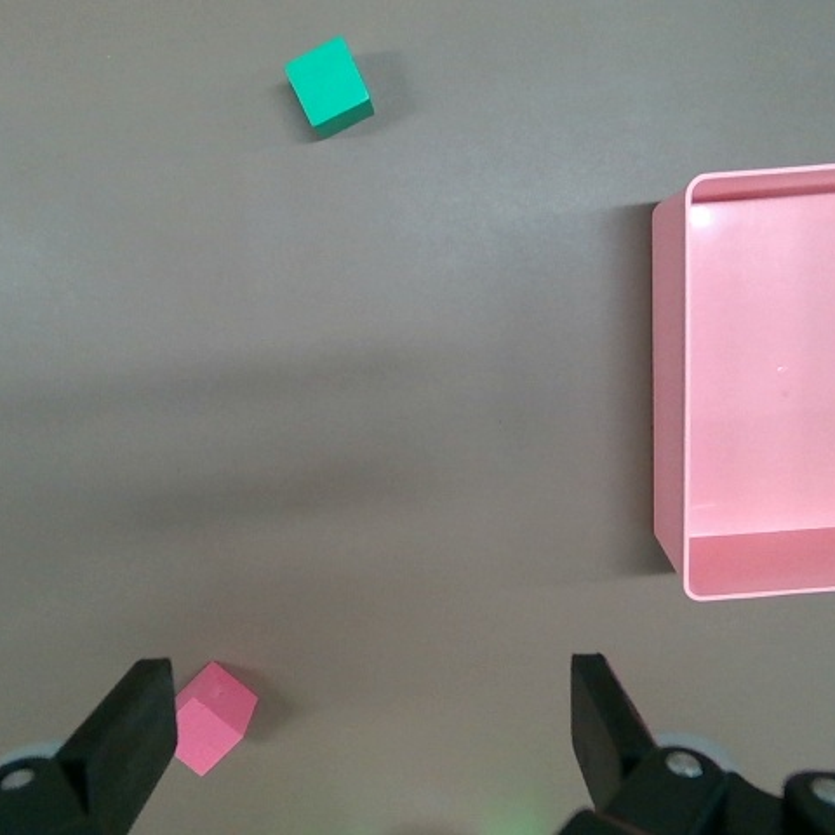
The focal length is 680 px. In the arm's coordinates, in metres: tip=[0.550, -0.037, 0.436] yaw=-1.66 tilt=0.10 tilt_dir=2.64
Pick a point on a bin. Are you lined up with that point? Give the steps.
Bin: at (668, 385)
Spot straight below the gripper: (420, 386)
Offset right in the picture ≈ 0.202 m
Offset up in the picture ≈ 0.006 m
Picture right, in the arm's axes = (cos(yaw), sin(yaw)) = (cos(-1.66), sin(-1.66)) = (-0.089, -0.996)
Picture up, in the arm's axes = (-sin(yaw), cos(yaw)) = (0.996, -0.089)
Move = offset right × picture right + offset up × picture up = 0.202 × (-0.089, -0.996) + 0.006 × (0.996, -0.089) = (-0.012, -0.202) m
Goal = tip + move = (0.550, -0.037) + (-0.012, -0.202) = (0.538, -0.239) m
Distance to move = √((-0.012)² + (-0.202)²) = 0.202 m
Lined up (within 0.02 m)? 0.202 ≥ 0.02, so no
